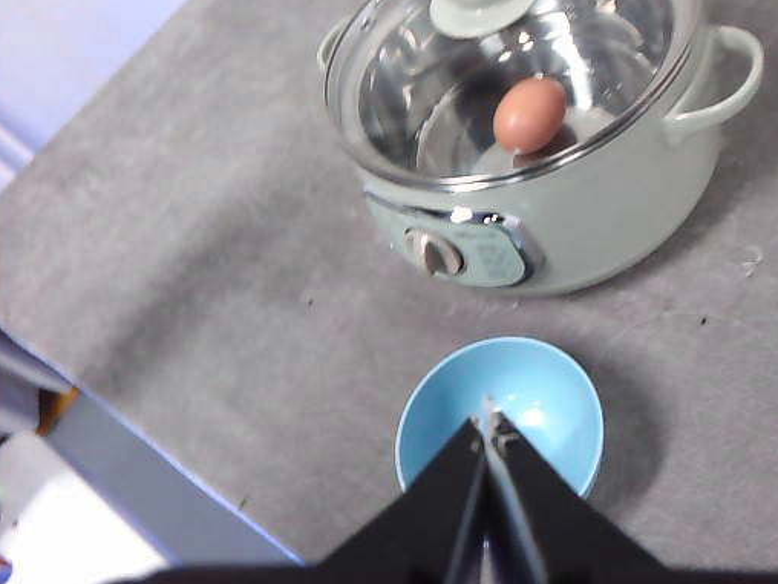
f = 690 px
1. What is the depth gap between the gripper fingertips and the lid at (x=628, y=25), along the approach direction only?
Roughly 0.398m.
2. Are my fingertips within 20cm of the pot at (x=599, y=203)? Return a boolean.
False
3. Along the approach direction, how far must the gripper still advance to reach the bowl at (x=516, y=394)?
Still 0.265m.
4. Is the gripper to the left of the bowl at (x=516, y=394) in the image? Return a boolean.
True
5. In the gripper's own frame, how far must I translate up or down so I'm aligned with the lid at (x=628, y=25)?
The gripper should go 0.076m up.
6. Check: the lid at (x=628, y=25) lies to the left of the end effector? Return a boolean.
False
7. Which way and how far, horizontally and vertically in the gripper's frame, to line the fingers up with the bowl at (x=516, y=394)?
Shift 0.019m right and 0.139m down.
